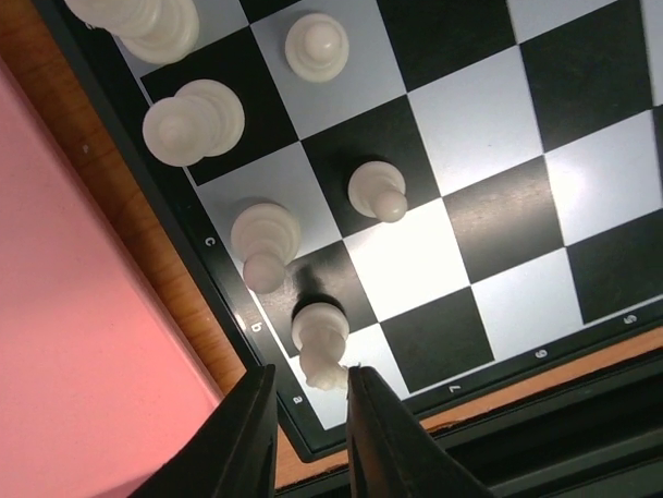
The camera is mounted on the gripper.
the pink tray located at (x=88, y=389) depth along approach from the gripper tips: 1.8 in.
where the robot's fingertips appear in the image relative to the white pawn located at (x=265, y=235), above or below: Below.
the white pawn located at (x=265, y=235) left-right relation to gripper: Left.
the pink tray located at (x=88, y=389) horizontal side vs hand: Left.
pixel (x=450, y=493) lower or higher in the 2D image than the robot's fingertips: Lower.
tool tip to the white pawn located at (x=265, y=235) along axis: 1.2 in.
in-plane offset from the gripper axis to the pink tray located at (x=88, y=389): 3.3 in left / 1.8 in down.
